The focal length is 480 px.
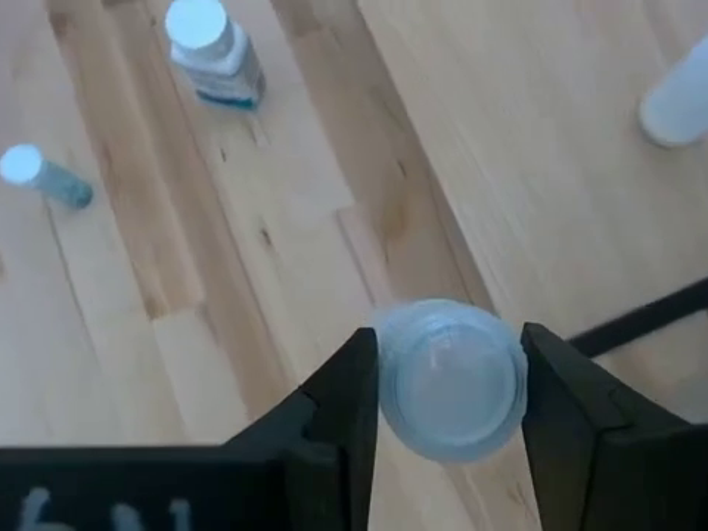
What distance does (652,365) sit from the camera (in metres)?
0.337

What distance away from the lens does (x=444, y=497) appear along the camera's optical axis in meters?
0.332

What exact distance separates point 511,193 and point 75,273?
1.059 feet

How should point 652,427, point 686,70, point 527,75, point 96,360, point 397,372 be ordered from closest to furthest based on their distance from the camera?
point 652,427
point 397,372
point 686,70
point 527,75
point 96,360

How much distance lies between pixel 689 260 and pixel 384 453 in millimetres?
231

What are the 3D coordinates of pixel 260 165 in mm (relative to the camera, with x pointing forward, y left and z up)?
(383, 73, 78)

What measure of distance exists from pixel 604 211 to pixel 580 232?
1.6 cm

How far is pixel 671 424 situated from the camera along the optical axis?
0.060 m

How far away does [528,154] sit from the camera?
0.222 meters

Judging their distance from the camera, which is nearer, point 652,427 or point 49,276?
point 652,427

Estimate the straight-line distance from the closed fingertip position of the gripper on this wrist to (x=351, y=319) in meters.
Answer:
0.252

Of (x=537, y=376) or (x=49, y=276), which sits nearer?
(x=537, y=376)

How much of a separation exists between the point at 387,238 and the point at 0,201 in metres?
0.298

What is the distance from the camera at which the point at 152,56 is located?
15.92 inches

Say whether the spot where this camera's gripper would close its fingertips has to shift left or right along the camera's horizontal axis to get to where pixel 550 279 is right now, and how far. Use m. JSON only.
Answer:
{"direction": "right", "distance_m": 0.071}

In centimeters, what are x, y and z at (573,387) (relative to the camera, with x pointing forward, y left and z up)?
(7.2, -3.4, -1.9)

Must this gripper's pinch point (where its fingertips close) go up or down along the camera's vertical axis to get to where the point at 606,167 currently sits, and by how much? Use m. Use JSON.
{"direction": "up", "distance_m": 0.066}

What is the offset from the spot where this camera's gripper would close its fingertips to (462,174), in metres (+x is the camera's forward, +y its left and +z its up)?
(0.114, -0.032, 0.062)

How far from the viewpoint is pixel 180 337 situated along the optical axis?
0.361m

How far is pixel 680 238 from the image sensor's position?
212 millimetres

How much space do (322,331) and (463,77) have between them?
204mm

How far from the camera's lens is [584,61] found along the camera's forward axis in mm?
230

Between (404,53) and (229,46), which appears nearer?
(404,53)

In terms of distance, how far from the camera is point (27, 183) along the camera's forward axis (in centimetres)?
32.6

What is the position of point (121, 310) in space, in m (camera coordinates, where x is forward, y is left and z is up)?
(0.366, 0.171, -0.033)

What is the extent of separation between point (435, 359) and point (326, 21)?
0.385m

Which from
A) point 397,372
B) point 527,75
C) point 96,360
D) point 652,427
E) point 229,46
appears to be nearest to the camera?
point 652,427
